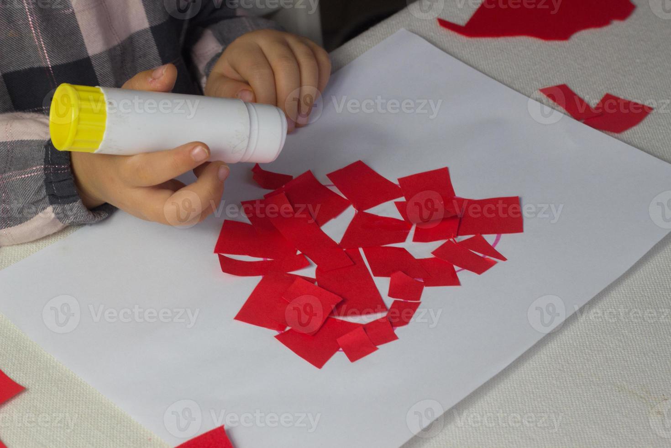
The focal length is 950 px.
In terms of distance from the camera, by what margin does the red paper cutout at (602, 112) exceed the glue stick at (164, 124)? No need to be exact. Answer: Approximately 130 mm.
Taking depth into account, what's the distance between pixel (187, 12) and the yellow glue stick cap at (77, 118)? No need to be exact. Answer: About 270 mm.
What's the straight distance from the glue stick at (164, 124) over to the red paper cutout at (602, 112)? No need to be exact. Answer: Straight line: 273 mm.
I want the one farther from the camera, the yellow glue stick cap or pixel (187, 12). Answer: My answer is pixel (187, 12).
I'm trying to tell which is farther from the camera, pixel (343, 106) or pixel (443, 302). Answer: Pixel (343, 106).
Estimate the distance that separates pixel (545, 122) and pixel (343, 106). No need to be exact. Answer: I get 123 mm.
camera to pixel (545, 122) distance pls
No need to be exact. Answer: 564 mm.
